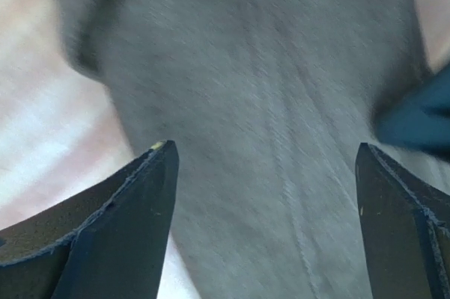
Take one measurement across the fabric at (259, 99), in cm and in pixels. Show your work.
True size: about 15.8 cm
Edge pixels: (124, 127), (424, 65)
Size in the image = sqrt((424 - 124)^2 + (127 - 65)^2) = 306 px
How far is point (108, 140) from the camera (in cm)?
22.7
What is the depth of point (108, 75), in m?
0.220
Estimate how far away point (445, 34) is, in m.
0.262
